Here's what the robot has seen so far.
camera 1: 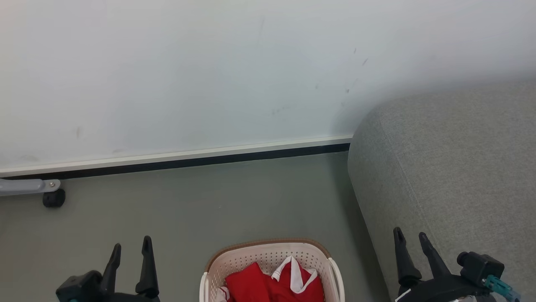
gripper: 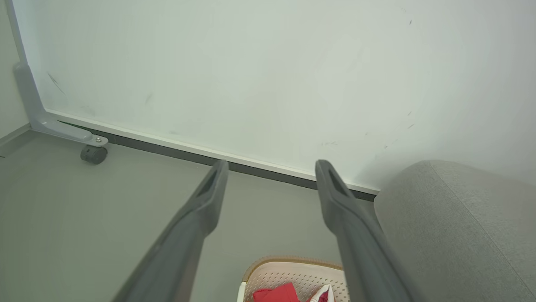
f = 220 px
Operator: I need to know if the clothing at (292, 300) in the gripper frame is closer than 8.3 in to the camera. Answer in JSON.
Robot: {"answer": false}
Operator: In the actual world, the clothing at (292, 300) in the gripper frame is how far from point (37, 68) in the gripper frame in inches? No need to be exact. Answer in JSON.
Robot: {"answer_in": 34}
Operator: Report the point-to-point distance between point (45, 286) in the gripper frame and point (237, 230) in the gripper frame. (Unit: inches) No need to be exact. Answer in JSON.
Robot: {"answer_in": 16}
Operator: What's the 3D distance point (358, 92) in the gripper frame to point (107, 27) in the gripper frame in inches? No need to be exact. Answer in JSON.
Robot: {"answer_in": 26}
